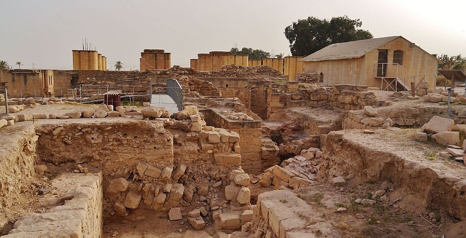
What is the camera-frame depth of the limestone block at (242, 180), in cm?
729.3
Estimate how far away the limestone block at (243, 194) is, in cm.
695.7
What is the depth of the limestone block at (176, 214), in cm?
682.0
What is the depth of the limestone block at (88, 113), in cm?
748.8
